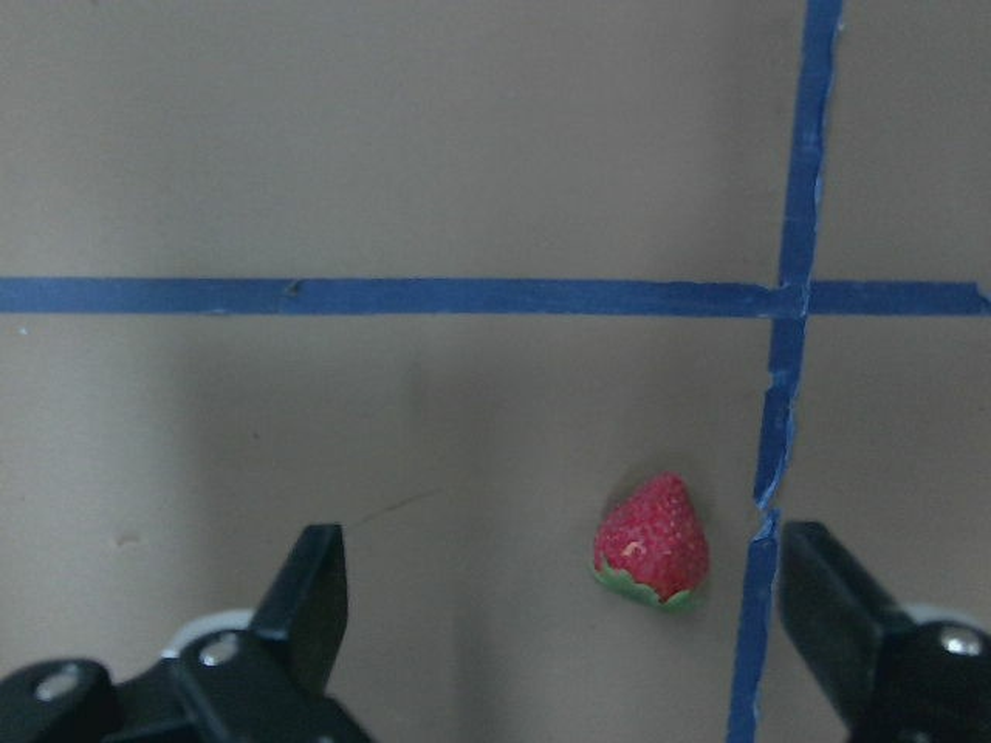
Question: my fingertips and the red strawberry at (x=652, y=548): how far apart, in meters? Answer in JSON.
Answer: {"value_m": 0.043}

